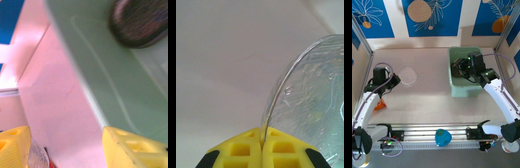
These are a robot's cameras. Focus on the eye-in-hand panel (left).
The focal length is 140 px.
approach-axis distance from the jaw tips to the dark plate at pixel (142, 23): 25.2 centimeters
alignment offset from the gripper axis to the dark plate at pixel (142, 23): 16.3 centimeters to the right and 5.8 centimeters up
